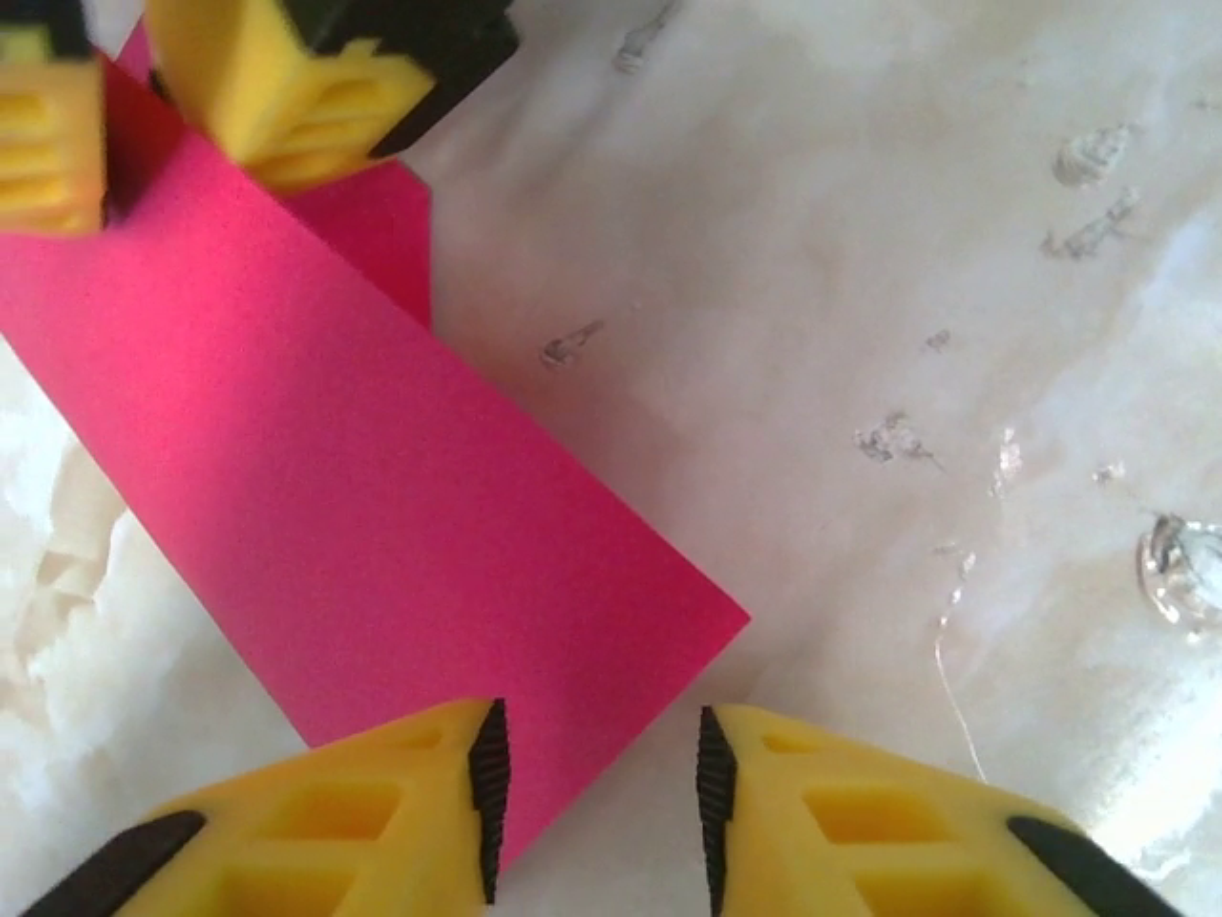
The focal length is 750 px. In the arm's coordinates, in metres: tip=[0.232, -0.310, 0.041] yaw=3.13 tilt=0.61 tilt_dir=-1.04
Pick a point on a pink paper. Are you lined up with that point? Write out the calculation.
Pink paper: pixel (371, 214)
Going straight down, the gripper lands at: (659, 693)
Error right in the image: about -0.054 m
Error up in the image: about 0.081 m
Image right, in the arm's axes = (cos(yaw), sin(yaw)) = (cos(3.13), sin(3.13)) = (-1.000, 0.012)
Image up, in the arm's axes = (-sin(yaw), cos(yaw)) = (-0.012, -1.000)
Move = error right * image right + error up * image up = -0.054 * (-1.000, 0.012) + 0.081 * (-0.012, -1.000) = (0.053, -0.082) m
New position = tip + move = (0.232, -0.310) + (0.053, -0.082) = (0.285, -0.392) m
Length of the move = sqrt(0.053^2 + (-0.082)^2) = 0.098 m
Lined up (within 0.02 m)? 0.098 >= 0.02, so no
